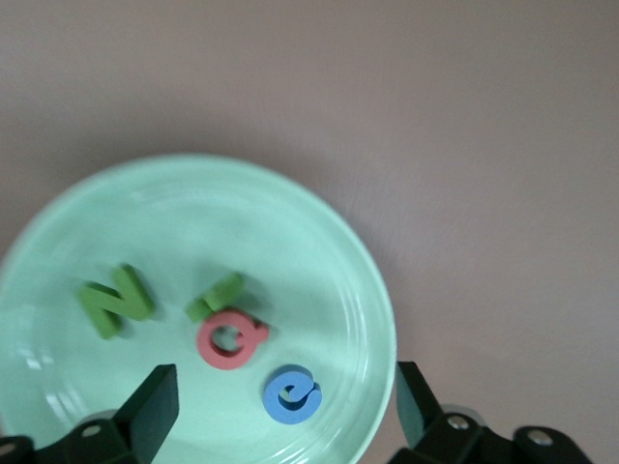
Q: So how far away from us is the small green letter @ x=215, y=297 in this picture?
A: 19.7 centimeters
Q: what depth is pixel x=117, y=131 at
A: 19.4 centimeters
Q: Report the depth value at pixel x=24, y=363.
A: 18.7 centimeters
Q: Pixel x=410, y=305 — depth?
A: 21.7 centimeters
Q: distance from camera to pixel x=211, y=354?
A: 20.0 centimeters
